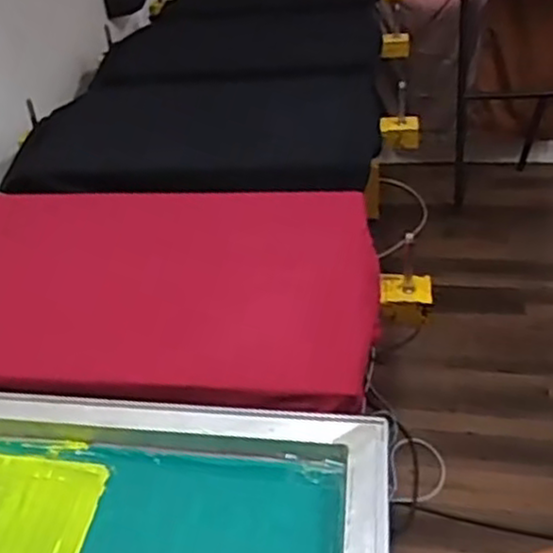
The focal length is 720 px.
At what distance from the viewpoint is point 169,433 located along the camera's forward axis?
707 mm

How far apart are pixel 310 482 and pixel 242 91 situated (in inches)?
44.38

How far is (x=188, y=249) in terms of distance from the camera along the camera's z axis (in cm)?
100.4

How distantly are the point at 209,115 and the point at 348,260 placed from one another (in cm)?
90.3

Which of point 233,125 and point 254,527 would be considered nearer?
point 254,527

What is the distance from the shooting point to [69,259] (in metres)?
1.045

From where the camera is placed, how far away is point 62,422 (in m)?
0.727

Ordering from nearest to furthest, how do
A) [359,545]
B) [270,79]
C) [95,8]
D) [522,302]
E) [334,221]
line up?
1. [359,545]
2. [334,221]
3. [270,79]
4. [95,8]
5. [522,302]

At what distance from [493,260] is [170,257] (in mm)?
1665

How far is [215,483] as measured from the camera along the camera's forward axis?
68.7 cm

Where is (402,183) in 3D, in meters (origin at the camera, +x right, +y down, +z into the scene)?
(0.495, -0.371, 2.856)

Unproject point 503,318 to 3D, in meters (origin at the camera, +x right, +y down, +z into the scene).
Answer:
(0.654, 0.116, 2.157)

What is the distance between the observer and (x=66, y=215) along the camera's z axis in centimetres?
107.4

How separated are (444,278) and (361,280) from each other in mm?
1511

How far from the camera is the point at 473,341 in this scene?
2062mm

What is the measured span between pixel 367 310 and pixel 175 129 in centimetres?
101.8

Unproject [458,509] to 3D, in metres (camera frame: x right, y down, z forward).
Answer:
(0.389, 0.499, 1.646)

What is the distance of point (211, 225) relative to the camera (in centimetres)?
101.4

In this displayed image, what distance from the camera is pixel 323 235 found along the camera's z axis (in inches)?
37.02

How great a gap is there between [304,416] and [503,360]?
4.642 feet

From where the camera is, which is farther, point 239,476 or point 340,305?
point 340,305

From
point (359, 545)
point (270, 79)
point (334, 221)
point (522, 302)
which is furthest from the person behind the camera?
point (522, 302)

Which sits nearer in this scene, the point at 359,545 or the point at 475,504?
the point at 359,545
